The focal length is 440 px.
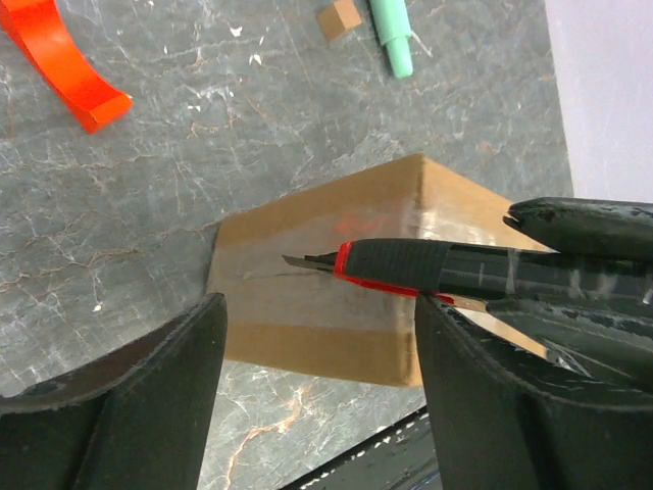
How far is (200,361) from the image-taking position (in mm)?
114

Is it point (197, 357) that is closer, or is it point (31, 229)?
point (197, 357)

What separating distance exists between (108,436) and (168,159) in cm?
25.9

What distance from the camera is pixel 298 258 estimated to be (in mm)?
218

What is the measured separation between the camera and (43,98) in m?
0.25

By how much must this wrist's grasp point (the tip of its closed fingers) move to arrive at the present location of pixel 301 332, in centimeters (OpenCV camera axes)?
(-0.9, 2.2, 6.0)

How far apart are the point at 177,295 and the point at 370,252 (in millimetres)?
184

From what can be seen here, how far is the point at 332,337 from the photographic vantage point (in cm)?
19.1

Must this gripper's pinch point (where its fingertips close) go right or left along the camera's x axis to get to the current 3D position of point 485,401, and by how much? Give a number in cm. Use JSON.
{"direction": "right", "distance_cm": 3.3}

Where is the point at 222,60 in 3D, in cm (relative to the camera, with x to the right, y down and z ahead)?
(-7.8, -13.9, 33.1)

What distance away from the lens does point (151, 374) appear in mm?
82

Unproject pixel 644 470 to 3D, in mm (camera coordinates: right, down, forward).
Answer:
(35, 24, 48)

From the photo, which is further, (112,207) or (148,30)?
(148,30)

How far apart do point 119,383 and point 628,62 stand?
0.83m

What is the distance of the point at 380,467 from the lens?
0.40 metres

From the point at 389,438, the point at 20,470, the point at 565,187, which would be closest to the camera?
the point at 20,470

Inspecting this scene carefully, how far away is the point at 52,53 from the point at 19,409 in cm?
26.6

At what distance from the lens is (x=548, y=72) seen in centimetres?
70.7

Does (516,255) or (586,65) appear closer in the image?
(516,255)

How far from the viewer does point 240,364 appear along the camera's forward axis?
1.043 feet

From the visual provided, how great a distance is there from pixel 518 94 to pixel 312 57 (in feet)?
1.25

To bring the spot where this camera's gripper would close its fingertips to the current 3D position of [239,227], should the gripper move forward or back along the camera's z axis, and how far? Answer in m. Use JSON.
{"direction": "forward", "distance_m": 0.135}

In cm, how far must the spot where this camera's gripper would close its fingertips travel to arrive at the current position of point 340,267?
1.6

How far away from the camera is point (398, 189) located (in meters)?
0.18

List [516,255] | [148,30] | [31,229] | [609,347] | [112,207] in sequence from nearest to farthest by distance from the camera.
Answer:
[609,347], [516,255], [31,229], [112,207], [148,30]

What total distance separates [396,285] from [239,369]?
0.21m

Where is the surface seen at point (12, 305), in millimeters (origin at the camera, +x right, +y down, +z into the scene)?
(-170, 33, 236)
